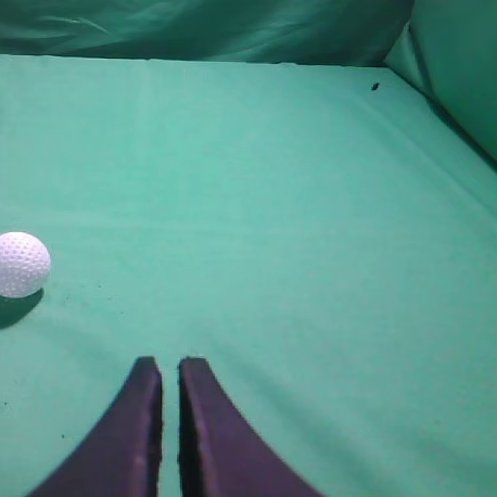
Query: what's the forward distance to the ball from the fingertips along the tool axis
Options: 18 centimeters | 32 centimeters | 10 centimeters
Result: 18 centimeters
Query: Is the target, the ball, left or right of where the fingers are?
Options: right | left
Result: left
